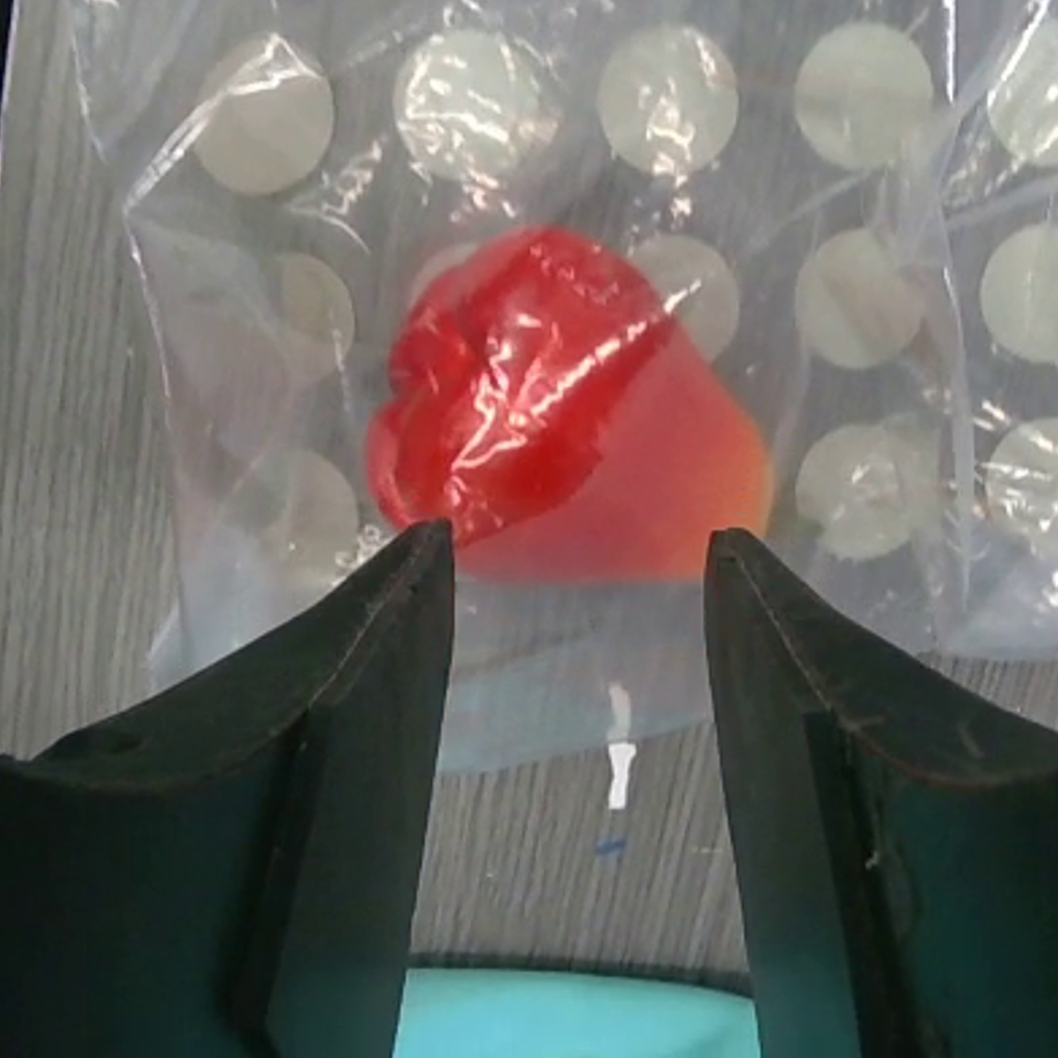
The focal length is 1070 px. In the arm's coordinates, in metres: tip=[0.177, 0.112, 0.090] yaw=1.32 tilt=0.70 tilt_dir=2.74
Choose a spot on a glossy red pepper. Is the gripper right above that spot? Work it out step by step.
Glossy red pepper: pixel (556, 420)
Spot straight below the gripper: (558, 500)
Error right in the picture ≈ -0.001 m
Error up in the picture ≈ 0.014 m
Picture right, in the arm's axes = (cos(yaw), sin(yaw)) = (cos(1.32), sin(1.32)) = (0.248, 0.969)
Picture up, in the arm's axes = (-sin(yaw), cos(yaw)) = (-0.969, 0.248)
Move = error right × picture right + error up × picture up = -0.001 × (0.248, 0.969) + 0.014 × (-0.969, 0.248) = (-0.014, 0.003) m
Goal = tip + move = (0.177, 0.112) + (-0.014, 0.003) = (0.163, 0.115) m
Distance to move = √((-0.014)² + 0.003²) = 0.014 m
Lined up (within 0.02 m)? 0.014 < 0.02, so yes
